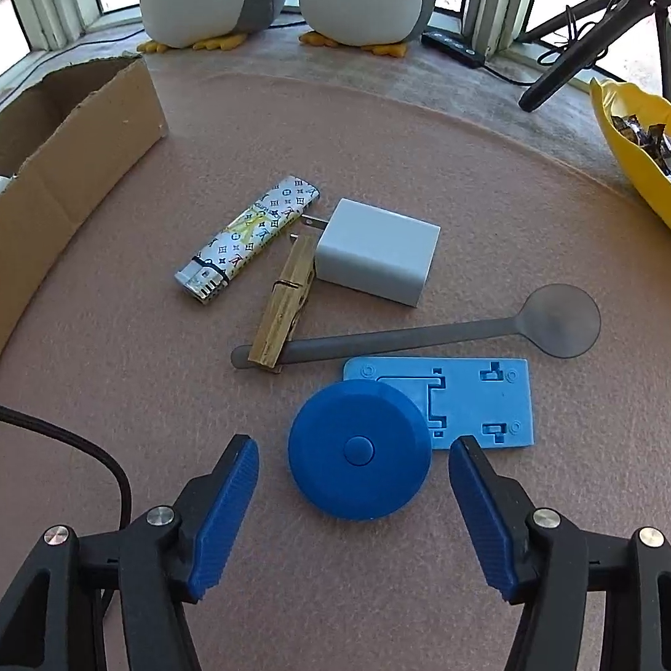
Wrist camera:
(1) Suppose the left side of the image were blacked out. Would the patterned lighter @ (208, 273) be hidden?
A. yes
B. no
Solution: A
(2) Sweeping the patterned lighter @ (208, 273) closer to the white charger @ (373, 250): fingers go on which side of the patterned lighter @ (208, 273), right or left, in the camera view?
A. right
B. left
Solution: B
